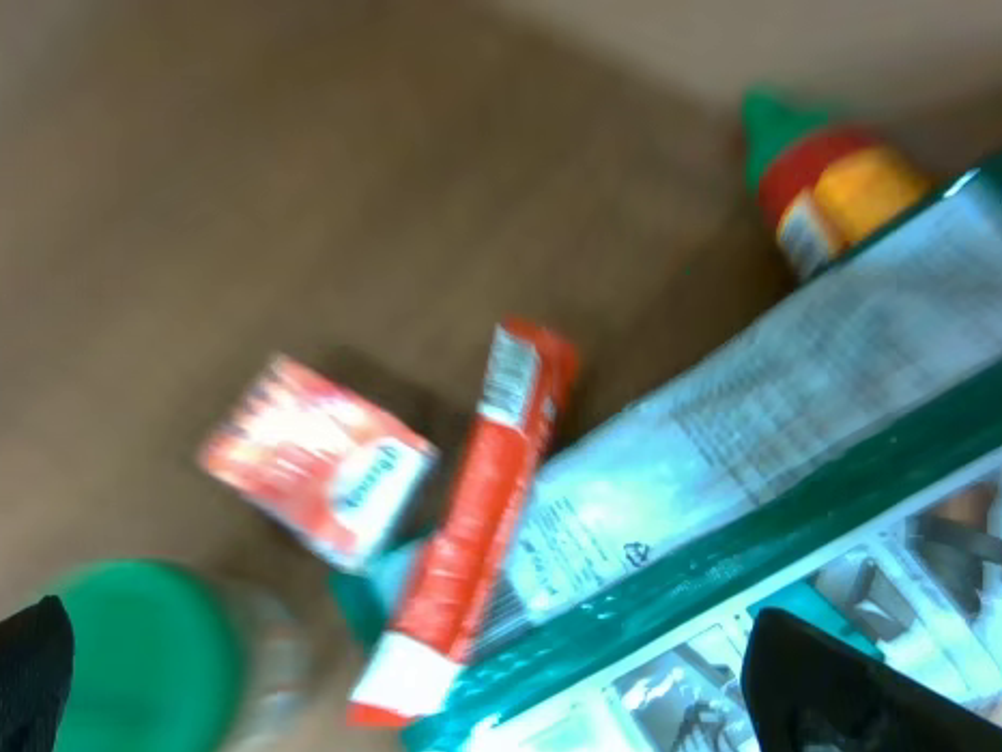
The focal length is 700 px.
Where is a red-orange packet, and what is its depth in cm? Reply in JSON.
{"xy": [422, 652], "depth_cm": 20.3}
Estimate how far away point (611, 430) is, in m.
0.252
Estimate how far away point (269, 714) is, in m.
0.233
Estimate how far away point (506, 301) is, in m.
0.316
